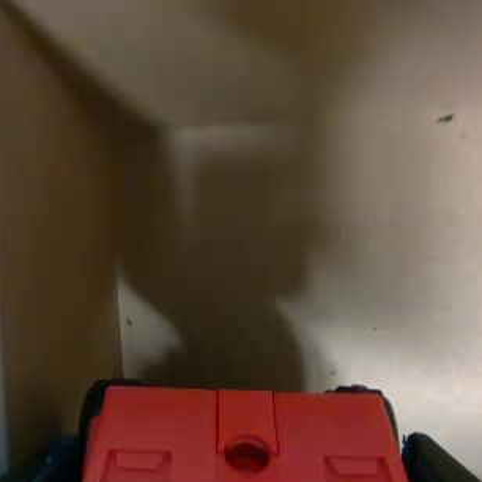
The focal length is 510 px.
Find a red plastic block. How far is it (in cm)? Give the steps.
Position in the image: (241, 478)
Edges: (84, 477), (405, 477)
Size in the image = 405 - 84 = 321 px
Actual size ≈ 4.7 cm
Distance = focal length * actual size / size in the image = 510 * 4.7 / 321 = 7.5 cm
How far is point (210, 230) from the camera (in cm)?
17.7
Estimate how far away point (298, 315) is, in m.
0.176
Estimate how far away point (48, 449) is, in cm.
8.7
